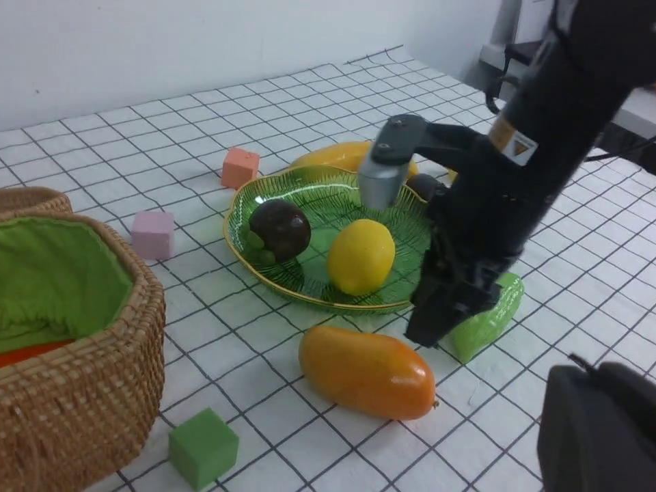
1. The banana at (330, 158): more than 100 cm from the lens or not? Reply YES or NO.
NO
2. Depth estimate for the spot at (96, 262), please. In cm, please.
45.8 cm
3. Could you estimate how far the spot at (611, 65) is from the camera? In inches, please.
12.7 in
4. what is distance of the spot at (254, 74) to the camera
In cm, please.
104.9 cm
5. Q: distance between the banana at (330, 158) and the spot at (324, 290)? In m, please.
0.209 m
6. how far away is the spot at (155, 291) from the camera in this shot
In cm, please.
42.7 cm
